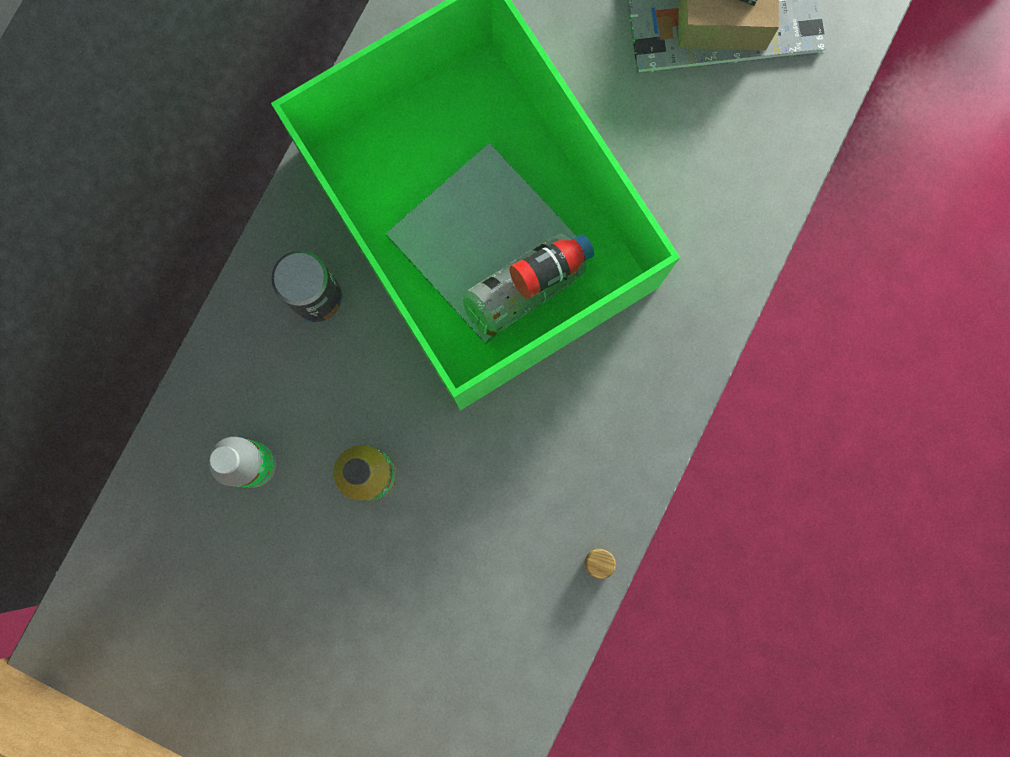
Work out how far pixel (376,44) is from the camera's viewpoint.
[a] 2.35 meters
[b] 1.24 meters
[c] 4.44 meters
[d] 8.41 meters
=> [b]
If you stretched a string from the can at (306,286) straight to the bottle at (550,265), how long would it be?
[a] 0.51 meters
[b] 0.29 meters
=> [b]
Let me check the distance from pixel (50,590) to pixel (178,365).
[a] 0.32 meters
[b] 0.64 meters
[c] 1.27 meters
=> [a]
